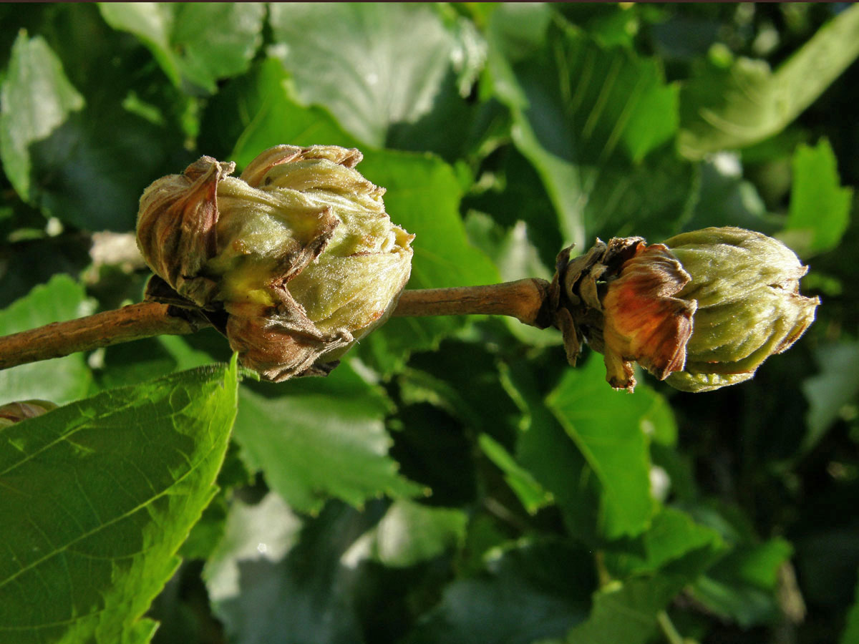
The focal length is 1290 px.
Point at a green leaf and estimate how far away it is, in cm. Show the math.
Position in the image: (592, 130)
Endpoints: (504, 5), (666, 233)
Apparent size = √((666 − 504)² + (233 − 5)²) = 280 px
Real size ≈ 2.8 cm
Distance = focal length × real size / apparent size = 1290 × 2.8 / 280 = 12.9 cm
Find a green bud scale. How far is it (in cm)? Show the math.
Position in the image: (276, 253)
Endpoints: (140, 215), (400, 289)
Apparent size = √((400 − 140)² + (289 − 215)²) = 270 px
Real size ≈ 1.6 cm
Distance = focal length × real size / apparent size = 1290 × 1.6 / 270 = 7.6 cm
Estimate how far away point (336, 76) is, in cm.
11.8
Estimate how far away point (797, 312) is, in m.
0.081
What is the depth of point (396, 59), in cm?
12.1
